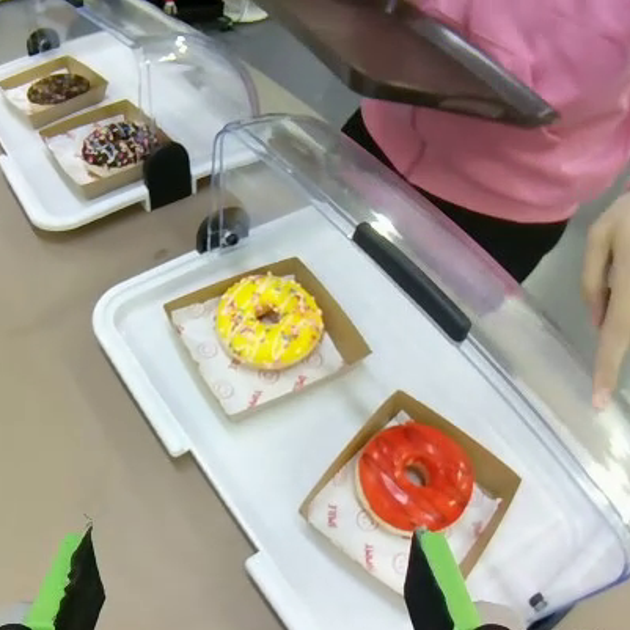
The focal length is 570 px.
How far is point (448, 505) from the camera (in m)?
0.407
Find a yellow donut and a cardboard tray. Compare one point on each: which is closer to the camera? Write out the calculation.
Yellow donut: at (269, 321), depth ~ 52.8 cm
Cardboard tray: at (43, 115), depth ~ 67.9 cm
Comparison: 52.8 < 67.9
Answer: yellow donut
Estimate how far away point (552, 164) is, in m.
0.500
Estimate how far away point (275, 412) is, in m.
0.482
